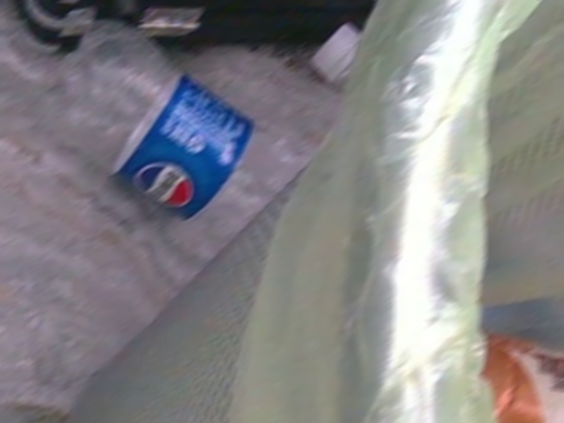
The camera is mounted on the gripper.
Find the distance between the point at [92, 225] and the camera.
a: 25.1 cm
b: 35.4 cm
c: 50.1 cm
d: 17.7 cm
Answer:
b: 35.4 cm
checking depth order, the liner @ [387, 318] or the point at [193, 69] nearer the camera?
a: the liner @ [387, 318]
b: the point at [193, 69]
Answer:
a: the liner @ [387, 318]
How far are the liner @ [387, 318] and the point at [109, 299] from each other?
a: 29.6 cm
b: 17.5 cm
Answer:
a: 29.6 cm
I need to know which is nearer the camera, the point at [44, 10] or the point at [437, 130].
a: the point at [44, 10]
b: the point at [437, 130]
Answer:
b: the point at [437, 130]
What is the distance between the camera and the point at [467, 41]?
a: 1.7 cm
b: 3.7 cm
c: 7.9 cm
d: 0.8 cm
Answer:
c: 7.9 cm
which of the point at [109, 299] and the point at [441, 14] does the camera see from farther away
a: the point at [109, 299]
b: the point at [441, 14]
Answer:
a: the point at [109, 299]
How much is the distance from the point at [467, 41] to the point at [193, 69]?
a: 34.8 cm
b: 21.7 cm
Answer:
a: 34.8 cm
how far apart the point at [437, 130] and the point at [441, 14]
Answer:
1.5 cm.
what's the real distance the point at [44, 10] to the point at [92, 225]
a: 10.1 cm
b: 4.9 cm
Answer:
a: 10.1 cm
